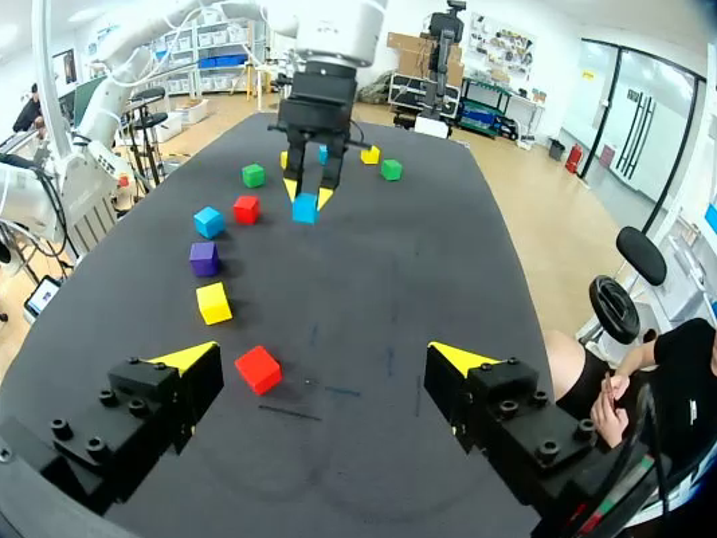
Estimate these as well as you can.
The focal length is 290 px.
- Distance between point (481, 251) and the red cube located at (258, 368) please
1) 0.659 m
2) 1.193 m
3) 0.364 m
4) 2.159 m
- 3
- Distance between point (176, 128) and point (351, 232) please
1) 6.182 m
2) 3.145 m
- 2
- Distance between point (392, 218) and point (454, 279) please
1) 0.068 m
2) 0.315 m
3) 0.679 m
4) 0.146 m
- 4
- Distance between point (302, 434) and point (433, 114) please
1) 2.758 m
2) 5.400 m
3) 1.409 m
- 1
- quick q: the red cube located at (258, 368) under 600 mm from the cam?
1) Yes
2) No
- 1
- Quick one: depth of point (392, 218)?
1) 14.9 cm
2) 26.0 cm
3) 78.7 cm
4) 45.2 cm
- 4
